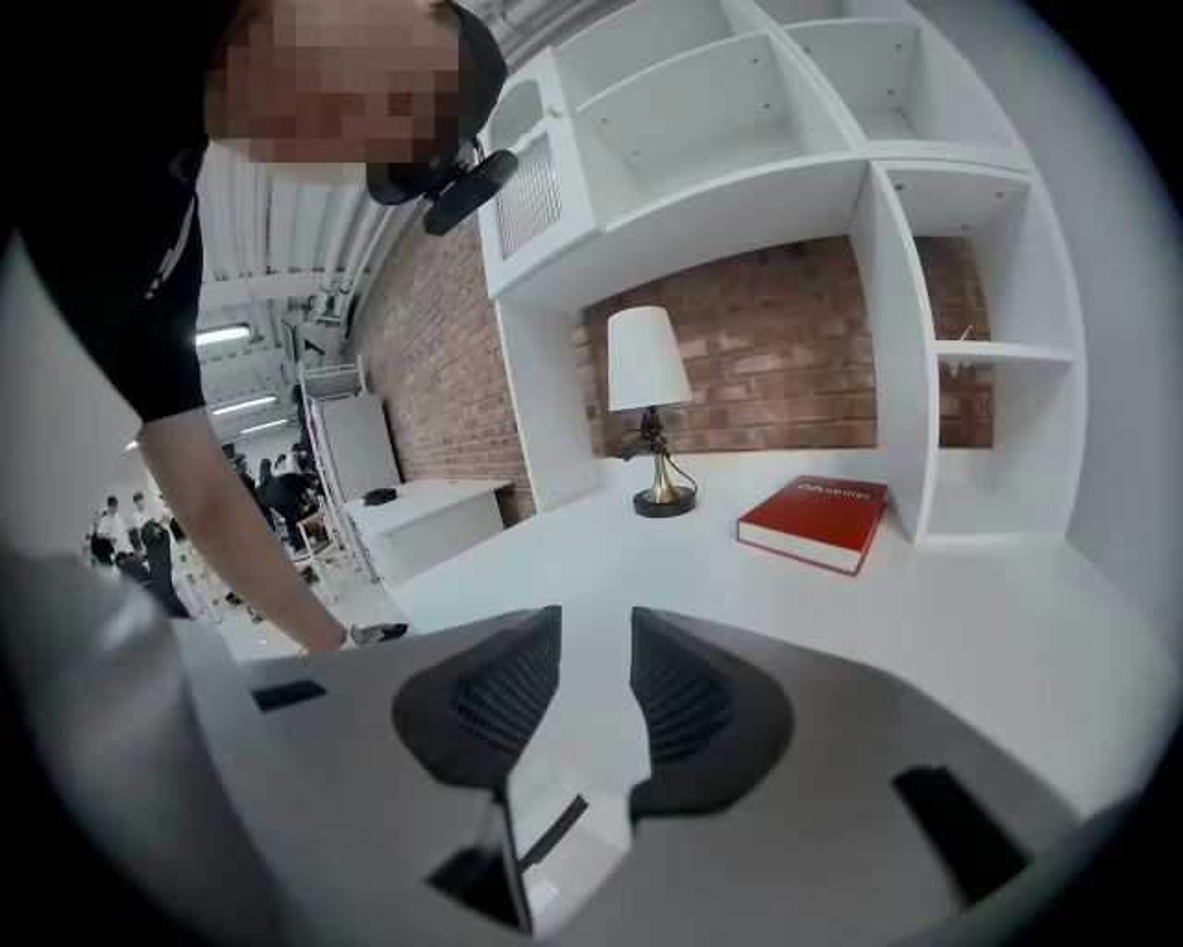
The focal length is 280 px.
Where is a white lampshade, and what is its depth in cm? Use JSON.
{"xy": [647, 372], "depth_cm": 44.9}
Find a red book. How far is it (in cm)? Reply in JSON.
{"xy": [823, 520], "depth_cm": 31.6}
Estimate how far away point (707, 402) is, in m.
0.662
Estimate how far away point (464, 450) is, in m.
1.450
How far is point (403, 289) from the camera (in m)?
1.507
